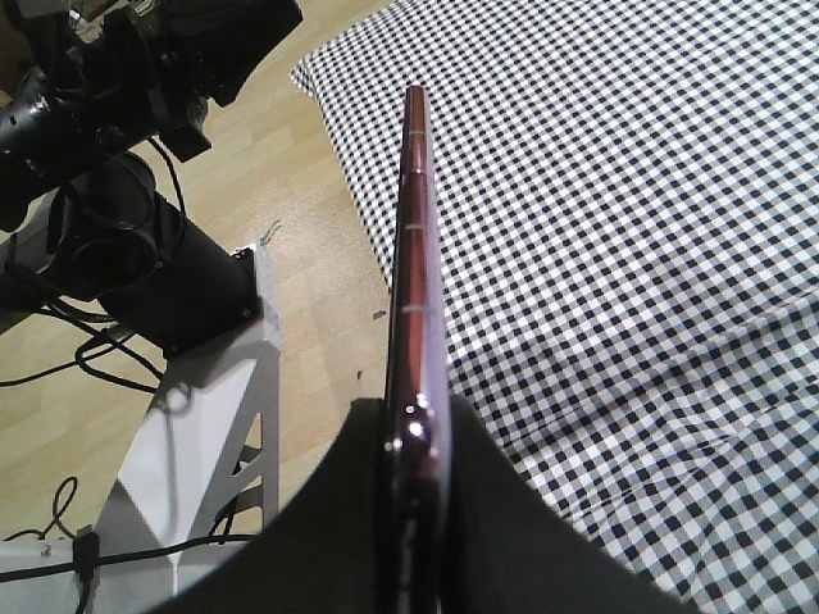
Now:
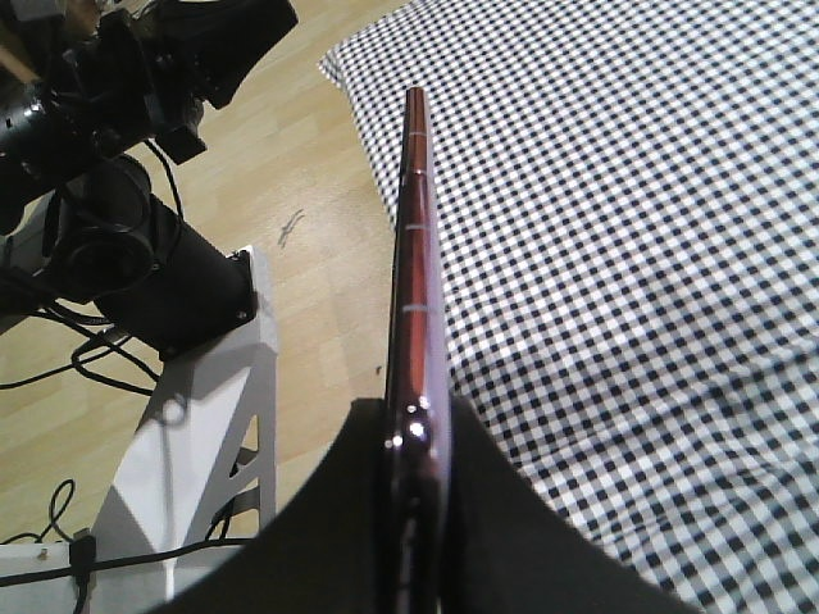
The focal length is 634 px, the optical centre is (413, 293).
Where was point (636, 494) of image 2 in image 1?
[603, 471]
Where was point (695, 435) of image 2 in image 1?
[657, 412]
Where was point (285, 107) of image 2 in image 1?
[260, 119]
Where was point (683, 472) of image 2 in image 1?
[647, 448]
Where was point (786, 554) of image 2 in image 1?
[741, 515]
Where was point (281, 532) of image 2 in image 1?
on the gripper
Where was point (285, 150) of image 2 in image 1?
[261, 162]
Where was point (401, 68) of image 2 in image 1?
[371, 76]
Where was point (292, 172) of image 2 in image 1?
[269, 183]
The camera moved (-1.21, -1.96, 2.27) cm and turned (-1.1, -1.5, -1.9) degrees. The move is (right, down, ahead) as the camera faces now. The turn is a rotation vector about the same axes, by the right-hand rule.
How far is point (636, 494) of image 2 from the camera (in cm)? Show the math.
Match in image 1: (603, 471)
Lens distortion: small
Without the rotation = (603, 471) rotated by (1.1, 1.5, 1.9) degrees = (614, 466)
Shift in y = 466 − 494 = -28 px
Pixels from centre = 466 − 293 = 173 px
Depth = (focal length × move down − pixels from centre × move ahead) / shift = (634 × (-1.96) − 173 × 2.27) / (-28) = (-1242.64 − 392.71) / (-28) = -1635.35 / (-28) = 58.4 cm
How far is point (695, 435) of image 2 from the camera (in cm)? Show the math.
Match in image 1: (657, 412)
Lens distortion: small
Without the rotation = (657, 412) rotated by (1.1, 1.5, 1.9) degrees = (671, 409)
Shift in y = 409 − 435 = -26 px
Pixels from centre = 409 − 293 = 116 px
Depth = (focal length × move down − pixels from centre × move ahead) / shift = (634 × (-1.96) − 116 × 2.27) / (-26) = (-1242.64 − 263.32) / (-26) = -1505.96 / (-26) = 57.9 cm
